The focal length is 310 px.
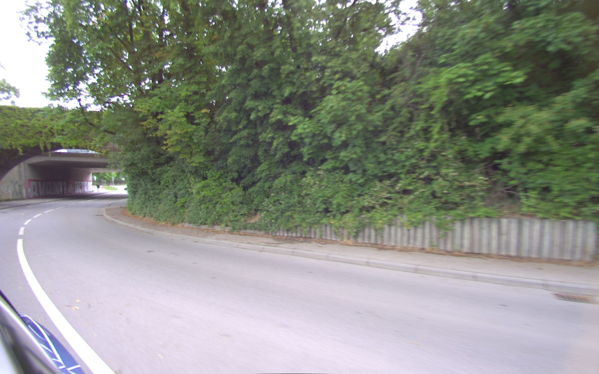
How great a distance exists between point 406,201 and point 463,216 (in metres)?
1.30

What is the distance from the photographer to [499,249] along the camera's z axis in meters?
6.66

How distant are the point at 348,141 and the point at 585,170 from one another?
4.72 m

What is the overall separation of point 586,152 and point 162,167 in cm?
1529

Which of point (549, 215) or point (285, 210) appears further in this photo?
point (285, 210)

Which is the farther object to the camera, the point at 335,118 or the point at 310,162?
the point at 310,162

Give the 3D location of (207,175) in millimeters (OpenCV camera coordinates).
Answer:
(-3510, -387, 12546)

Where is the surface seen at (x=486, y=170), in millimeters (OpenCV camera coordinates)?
(4636, -356, 7523)

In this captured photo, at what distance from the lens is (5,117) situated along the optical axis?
24.7 meters

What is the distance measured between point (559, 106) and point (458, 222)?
305 centimetres

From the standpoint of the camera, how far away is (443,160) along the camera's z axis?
7482mm

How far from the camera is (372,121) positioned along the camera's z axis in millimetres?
8557

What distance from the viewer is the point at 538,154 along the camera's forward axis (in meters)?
6.36

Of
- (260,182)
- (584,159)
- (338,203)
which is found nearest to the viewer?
(584,159)

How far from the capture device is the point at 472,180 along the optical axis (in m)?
7.12

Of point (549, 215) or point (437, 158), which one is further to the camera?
point (437, 158)

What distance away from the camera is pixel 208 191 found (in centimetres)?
1203

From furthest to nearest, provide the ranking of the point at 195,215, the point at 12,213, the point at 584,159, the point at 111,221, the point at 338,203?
the point at 12,213 → the point at 111,221 → the point at 195,215 → the point at 338,203 → the point at 584,159

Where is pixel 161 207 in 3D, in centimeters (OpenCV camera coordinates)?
(-574, 89, 1340)

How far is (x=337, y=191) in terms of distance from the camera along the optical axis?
28.9 feet

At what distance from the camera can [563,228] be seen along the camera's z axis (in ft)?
20.1

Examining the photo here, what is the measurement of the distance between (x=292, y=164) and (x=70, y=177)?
204ft

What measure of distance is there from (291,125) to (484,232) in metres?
6.10
